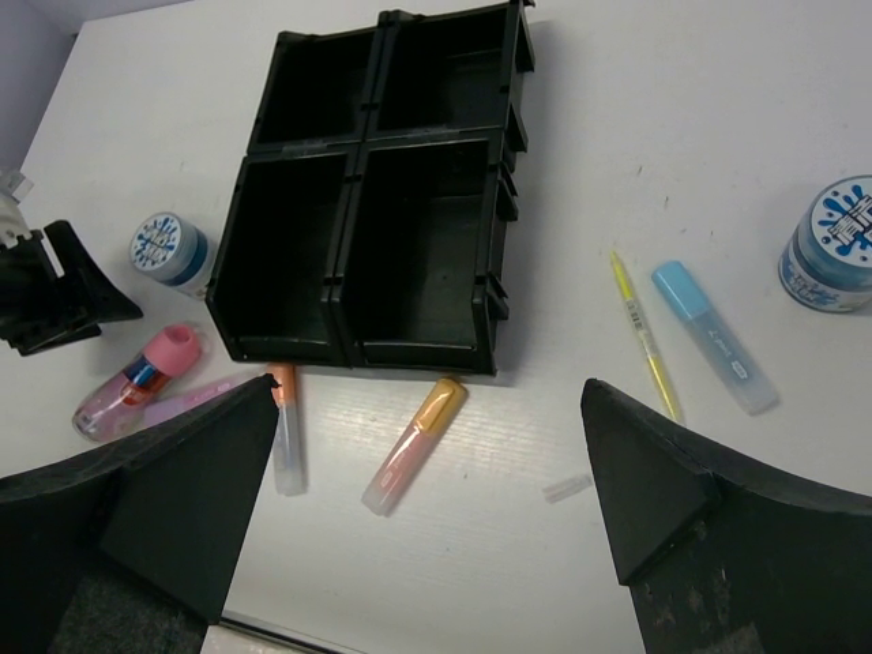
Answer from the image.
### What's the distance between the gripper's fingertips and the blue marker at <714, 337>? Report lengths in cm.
Right now, the blue marker at <714, 337> is 29.0 cm from the gripper tips.

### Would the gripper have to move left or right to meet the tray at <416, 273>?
The tray at <416, 273> is positioned to the gripper's left.

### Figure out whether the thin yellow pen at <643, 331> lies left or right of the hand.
The thin yellow pen at <643, 331> lies to the gripper's right.

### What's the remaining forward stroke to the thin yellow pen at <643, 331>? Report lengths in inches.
Along the gripper's pointing direction, the thin yellow pen at <643, 331> lies ahead of the fingertips by 6.6 in.

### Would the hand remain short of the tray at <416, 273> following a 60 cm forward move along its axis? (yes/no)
no

